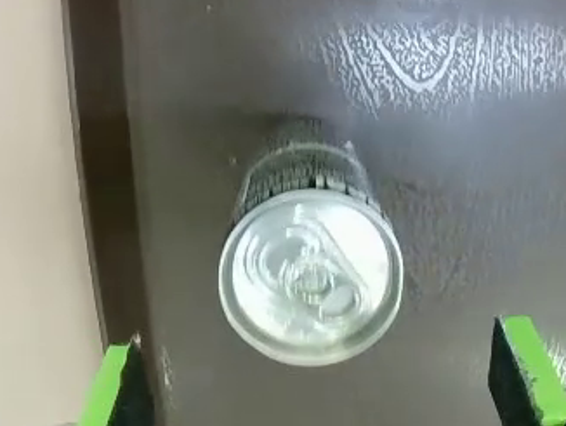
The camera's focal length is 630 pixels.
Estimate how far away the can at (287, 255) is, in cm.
17.8
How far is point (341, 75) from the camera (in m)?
0.275
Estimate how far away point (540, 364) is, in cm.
11.1
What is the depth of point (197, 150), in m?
0.283
